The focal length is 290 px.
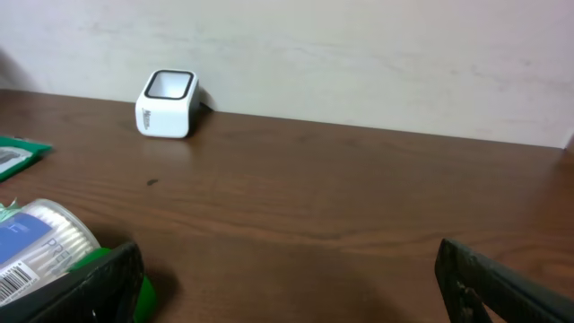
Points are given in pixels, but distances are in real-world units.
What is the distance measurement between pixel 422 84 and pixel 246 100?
0.352m

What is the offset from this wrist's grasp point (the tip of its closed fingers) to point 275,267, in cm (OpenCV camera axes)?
(-0.8, 7.3, 19.7)

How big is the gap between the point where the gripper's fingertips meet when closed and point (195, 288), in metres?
0.206

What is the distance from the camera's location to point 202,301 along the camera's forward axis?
255 mm

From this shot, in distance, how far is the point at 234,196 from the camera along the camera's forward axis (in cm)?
38.2

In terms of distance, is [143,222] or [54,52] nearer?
[143,222]

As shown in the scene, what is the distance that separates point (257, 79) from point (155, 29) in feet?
0.699

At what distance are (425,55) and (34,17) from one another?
0.746 metres

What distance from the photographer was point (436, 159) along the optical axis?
20.39 inches

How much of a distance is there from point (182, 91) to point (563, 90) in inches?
27.93

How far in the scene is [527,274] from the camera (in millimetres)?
310

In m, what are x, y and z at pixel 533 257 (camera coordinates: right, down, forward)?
(0.287, 0.113, 0.332)

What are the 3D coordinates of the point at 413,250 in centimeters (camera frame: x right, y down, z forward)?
(14.6, 10.2, 32.6)

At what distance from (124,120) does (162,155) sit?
163 mm

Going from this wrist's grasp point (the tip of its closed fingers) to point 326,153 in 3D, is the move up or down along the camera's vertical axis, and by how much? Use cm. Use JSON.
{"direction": "up", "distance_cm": 4.6}

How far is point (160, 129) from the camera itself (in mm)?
493

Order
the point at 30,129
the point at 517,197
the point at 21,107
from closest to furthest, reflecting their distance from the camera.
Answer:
the point at 517,197, the point at 30,129, the point at 21,107

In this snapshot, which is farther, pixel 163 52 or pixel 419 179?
pixel 163 52

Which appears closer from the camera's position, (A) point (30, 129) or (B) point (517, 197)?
(B) point (517, 197)

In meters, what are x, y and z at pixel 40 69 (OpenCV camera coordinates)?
(-0.515, -0.192, 0.610)

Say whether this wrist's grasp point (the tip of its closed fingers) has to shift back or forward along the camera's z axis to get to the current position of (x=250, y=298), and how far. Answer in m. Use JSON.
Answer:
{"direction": "forward", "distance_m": 0.166}

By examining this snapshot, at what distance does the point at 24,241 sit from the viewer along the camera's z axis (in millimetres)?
206

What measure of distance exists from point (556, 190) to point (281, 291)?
48.6cm

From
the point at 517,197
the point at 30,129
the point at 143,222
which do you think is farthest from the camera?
the point at 30,129

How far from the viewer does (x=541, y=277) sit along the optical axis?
308 millimetres

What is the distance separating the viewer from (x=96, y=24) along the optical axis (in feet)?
1.816

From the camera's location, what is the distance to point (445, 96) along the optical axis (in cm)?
56.9
